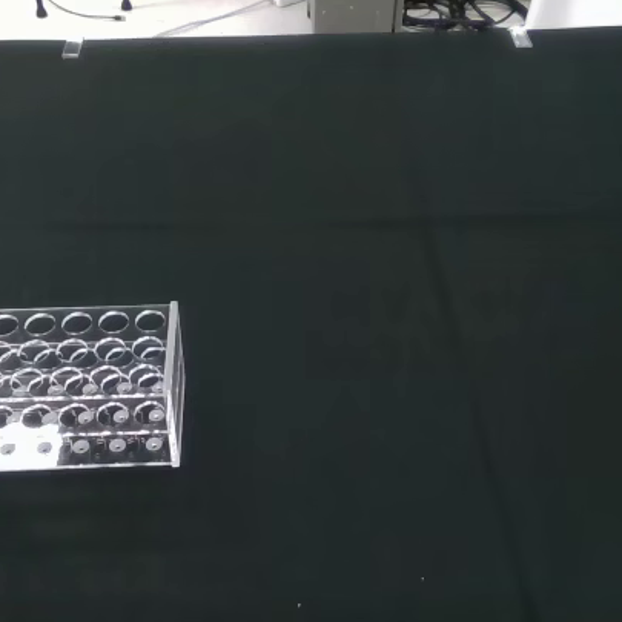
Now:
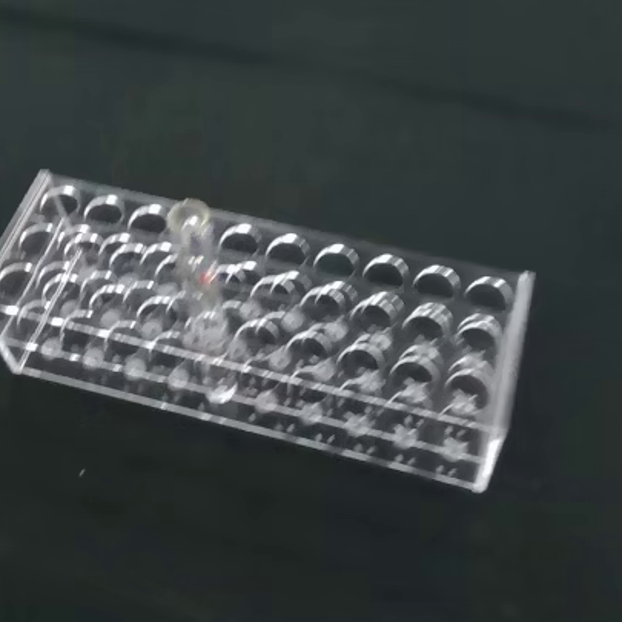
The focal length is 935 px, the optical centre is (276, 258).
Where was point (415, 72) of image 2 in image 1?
[92, 215]
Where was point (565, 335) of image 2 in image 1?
[223, 354]
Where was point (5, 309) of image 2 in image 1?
out of view
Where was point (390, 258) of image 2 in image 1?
[79, 314]
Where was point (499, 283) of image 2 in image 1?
[164, 319]
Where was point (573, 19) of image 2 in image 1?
[199, 165]
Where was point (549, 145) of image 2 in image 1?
[195, 243]
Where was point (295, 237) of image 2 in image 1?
[9, 315]
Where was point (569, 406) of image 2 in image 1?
[232, 395]
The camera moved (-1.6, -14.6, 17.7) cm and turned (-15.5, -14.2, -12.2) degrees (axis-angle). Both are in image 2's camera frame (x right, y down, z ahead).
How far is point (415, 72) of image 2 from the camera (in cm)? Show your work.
In image 1: (92, 215)
Lens distortion: small
Corrected for the turn = (92, 215) rotated by (15.5, 14.2, 12.2) degrees = (364, -60)
Parallax in y = -60 - 72 = -132 px
Pixels from centre = -60 - 258 = -318 px
Depth = (focal length * move down - pixels from centre * move ahead) / parallax = (935 * (-14.6) - (-318) * 17.7) / (-132) = (-13651 - (-5628.6)) / (-132) = -8022.4 / (-132) = 60.8 cm
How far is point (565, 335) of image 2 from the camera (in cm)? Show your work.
In image 1: (223, 354)
Lens distortion: small
Corrected for the turn = (223, 354) rotated by (15.5, 14.2, 12.2) degrees = (465, 111)
Parallax in y = 111 - 335 = -224 px
Pixels from centre = 111 - 258 = -147 px
Depth = (focal length * move down - pixels from centre * move ahead) / parallax = (935 * (-14.6) - (-147) * 17.7) / (-224) = (-13651 - (-2601.9)) / (-224) = -11049.1 / (-224) = 49.3 cm
